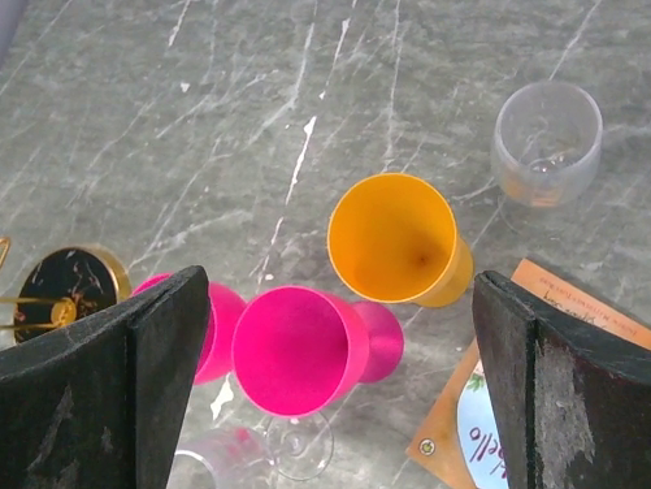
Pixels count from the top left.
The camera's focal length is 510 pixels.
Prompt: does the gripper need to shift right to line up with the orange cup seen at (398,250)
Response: Yes

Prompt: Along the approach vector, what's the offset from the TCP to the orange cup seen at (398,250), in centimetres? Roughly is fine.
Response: 16 cm

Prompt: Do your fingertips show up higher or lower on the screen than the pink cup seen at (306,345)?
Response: Higher

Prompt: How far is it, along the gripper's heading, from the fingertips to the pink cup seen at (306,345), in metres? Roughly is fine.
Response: 0.10 m

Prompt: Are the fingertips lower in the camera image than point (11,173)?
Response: Yes

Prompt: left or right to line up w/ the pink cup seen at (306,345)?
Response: Left

